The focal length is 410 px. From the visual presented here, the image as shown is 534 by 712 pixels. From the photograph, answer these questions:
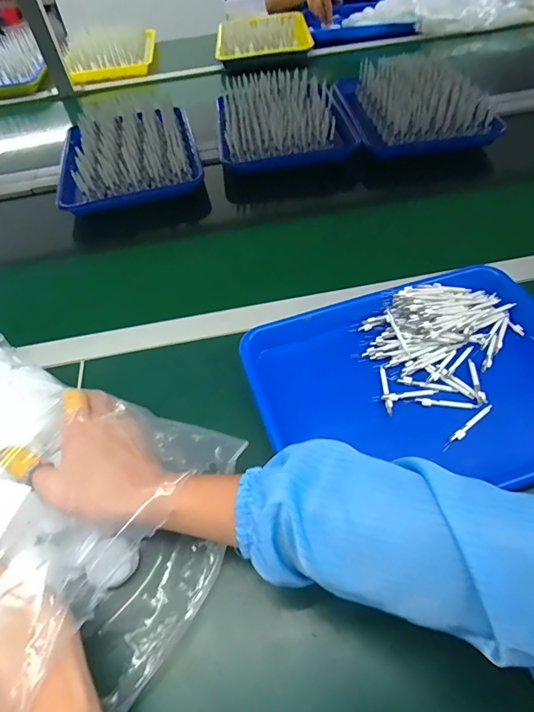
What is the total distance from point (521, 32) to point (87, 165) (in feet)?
2.585

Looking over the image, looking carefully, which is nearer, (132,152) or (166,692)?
(166,692)

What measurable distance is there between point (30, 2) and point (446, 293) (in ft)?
3.337

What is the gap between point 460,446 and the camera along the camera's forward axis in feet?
1.272

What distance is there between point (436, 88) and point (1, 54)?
101.3 centimetres

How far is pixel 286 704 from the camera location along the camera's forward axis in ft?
0.998

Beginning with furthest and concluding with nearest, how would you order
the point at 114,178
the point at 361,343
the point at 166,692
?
the point at 114,178 > the point at 361,343 > the point at 166,692

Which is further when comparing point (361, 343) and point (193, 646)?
point (361, 343)

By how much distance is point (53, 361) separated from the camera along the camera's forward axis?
0.493 metres

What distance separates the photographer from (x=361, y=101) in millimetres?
746

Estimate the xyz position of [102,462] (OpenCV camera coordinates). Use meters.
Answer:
(-0.130, 0.085, 0.328)

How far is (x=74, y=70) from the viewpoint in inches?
38.54

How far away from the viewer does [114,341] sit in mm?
517

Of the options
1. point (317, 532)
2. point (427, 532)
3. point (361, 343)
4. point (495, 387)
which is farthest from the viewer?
point (361, 343)

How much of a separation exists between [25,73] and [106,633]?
1.173 m

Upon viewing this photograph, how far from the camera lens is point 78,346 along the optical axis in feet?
1.679

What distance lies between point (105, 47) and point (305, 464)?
46.60 inches

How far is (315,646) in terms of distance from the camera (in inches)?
12.84

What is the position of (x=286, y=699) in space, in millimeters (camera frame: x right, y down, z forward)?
(14, 254, 306)

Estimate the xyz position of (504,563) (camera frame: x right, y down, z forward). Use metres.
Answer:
(0.119, 0.104, 0.207)

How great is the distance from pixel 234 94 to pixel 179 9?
1082 mm

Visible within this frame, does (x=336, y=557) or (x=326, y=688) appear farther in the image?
(x=326, y=688)

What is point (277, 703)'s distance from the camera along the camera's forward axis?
0.304 meters
